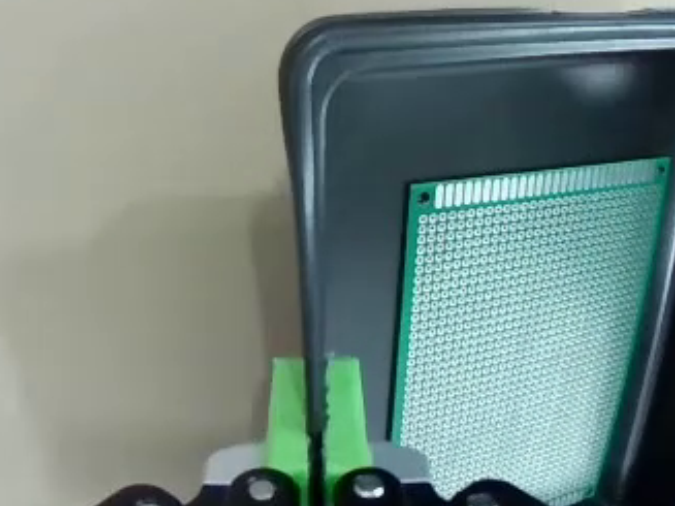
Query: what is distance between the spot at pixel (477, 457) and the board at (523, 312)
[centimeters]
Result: ~4.3 cm
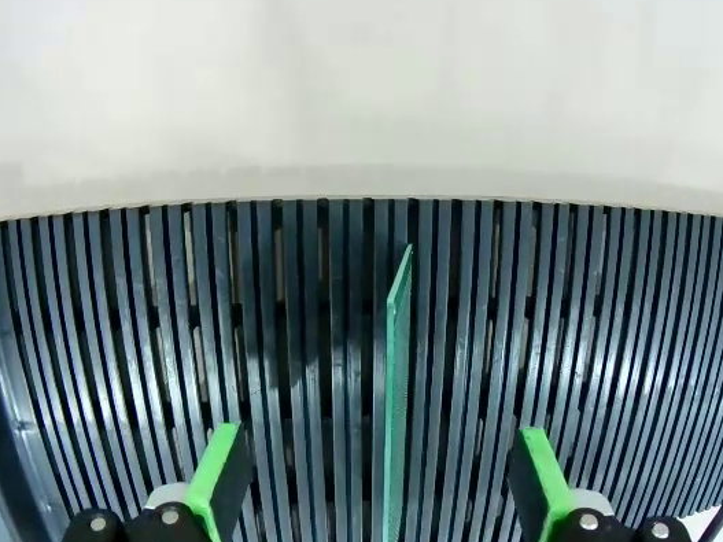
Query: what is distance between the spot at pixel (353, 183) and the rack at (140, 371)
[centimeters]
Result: ~11.1 cm
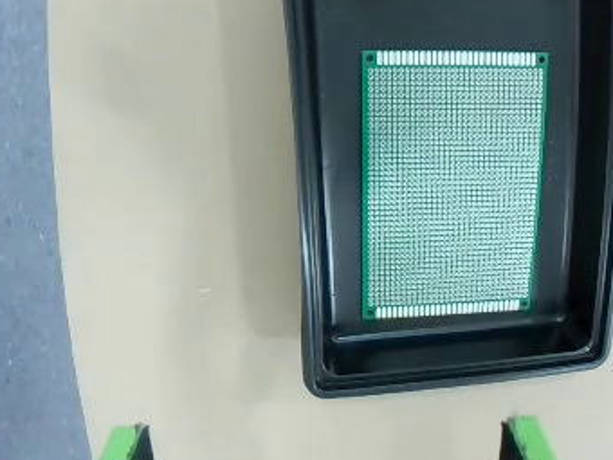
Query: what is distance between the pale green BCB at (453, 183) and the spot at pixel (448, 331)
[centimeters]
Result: ~7.1 cm
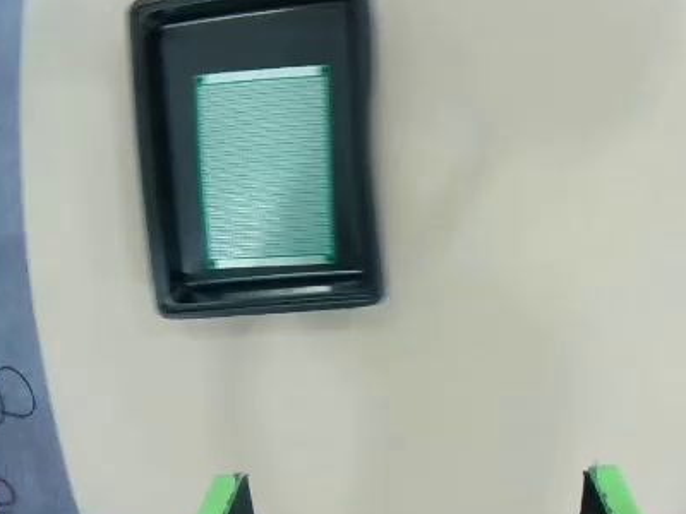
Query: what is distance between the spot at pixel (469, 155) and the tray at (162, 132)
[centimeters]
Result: ~18.3 cm
